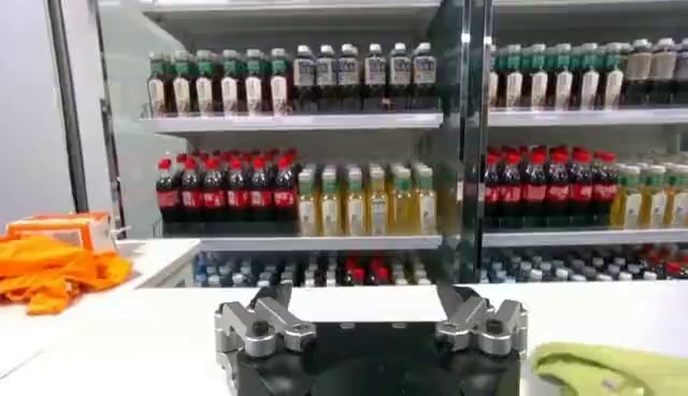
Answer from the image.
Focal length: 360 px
1. The spot at pixel (550, 126) closer than the spot at pixel (636, 195)?
No.
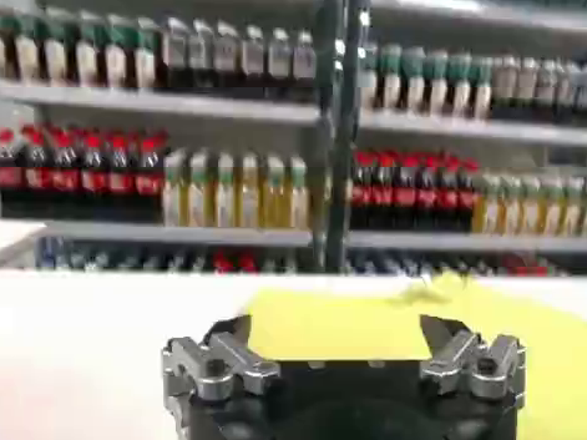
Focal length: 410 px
2. The spot at pixel (489, 142) closer than the spot at pixel (505, 65)?
No.
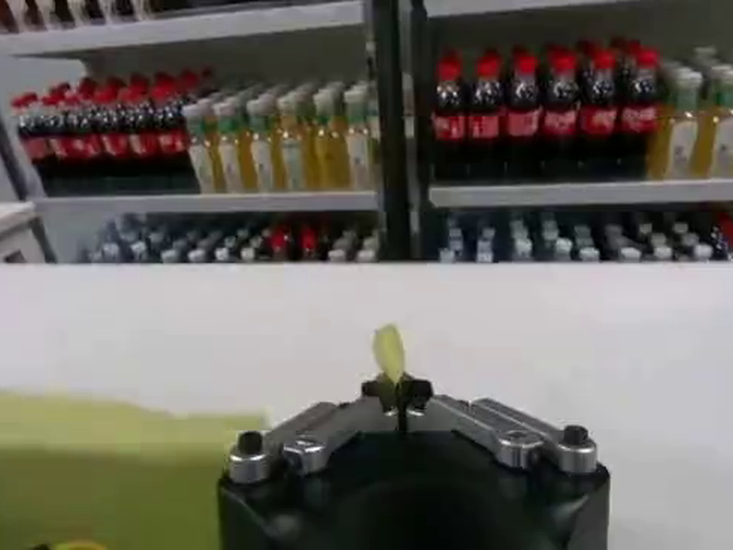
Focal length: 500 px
3. The spot at pixel (648, 242) closer than the spot at pixel (112, 298)?
No.
